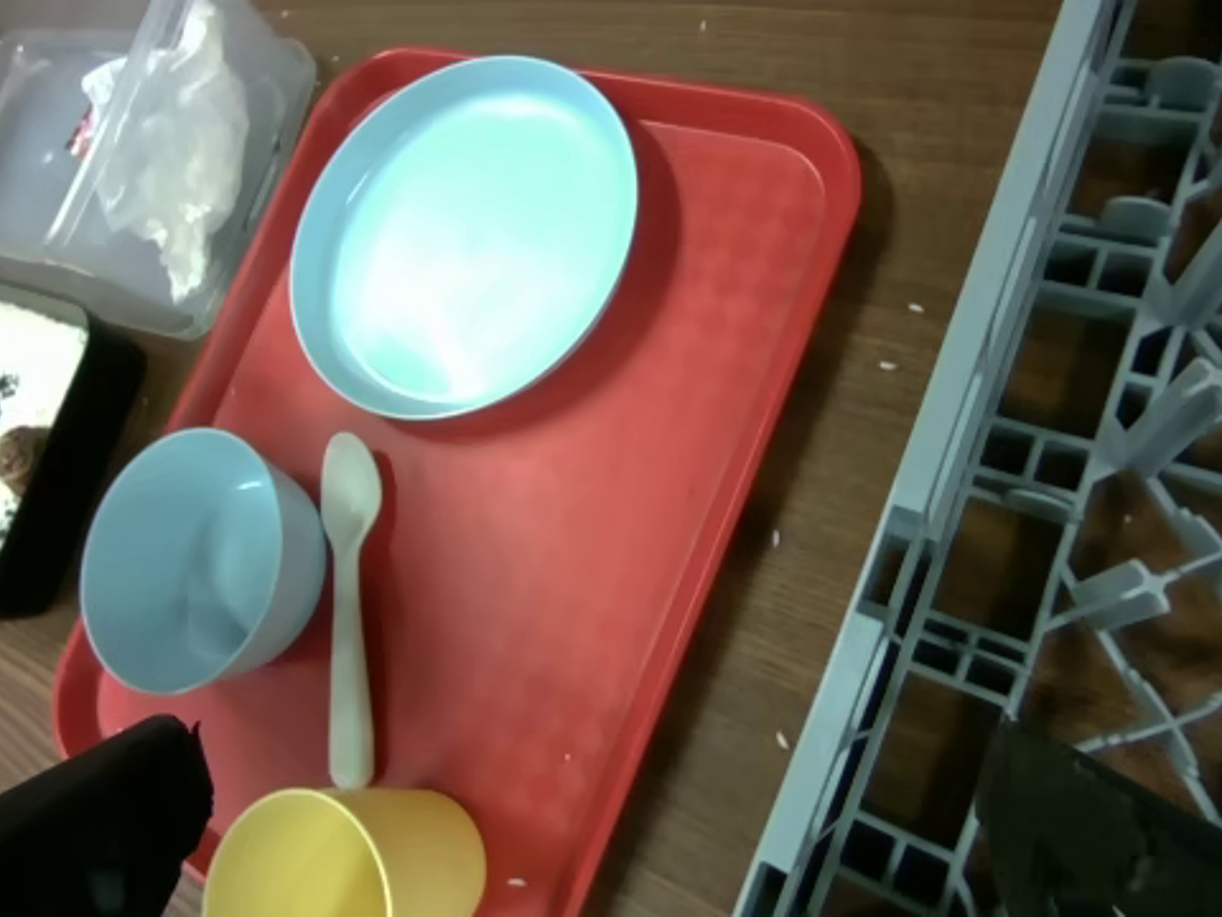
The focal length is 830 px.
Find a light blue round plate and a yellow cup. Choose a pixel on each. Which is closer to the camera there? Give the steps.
Light blue round plate: at (469, 220), depth ≈ 40.4 cm
Yellow cup: at (286, 864), depth ≈ 29.5 cm
Comparison: 29.5 < 40.4
Closer to the camera: yellow cup
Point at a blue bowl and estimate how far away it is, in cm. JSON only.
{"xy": [202, 561], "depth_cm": 41.3}
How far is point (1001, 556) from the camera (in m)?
0.285
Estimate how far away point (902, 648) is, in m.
0.274
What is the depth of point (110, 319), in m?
0.463
